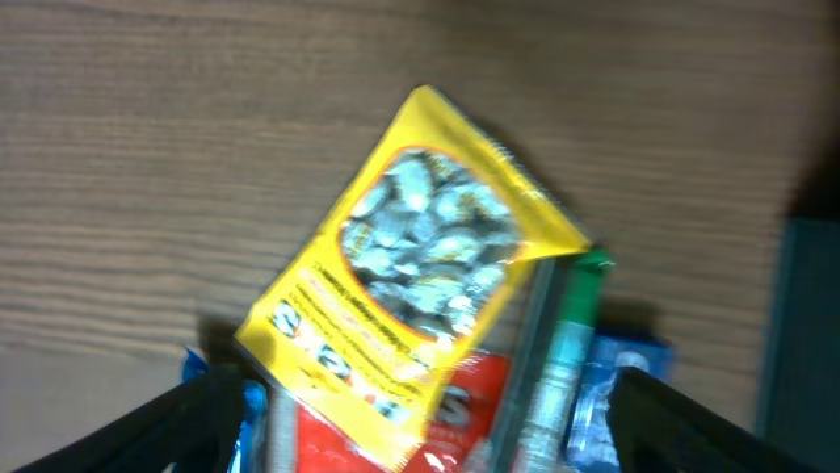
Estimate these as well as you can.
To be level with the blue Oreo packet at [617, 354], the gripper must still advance 9.3 centimeters.
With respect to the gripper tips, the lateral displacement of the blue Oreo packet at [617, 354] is 9.7 centimeters right.
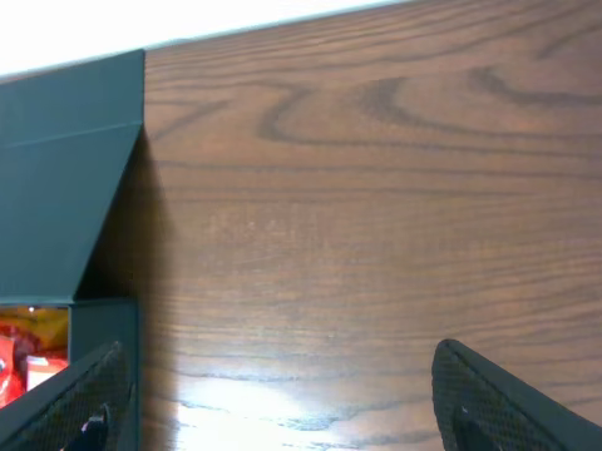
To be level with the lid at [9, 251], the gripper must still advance 23.0 centimeters.
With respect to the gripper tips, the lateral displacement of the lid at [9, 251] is 22.8 centimeters left.
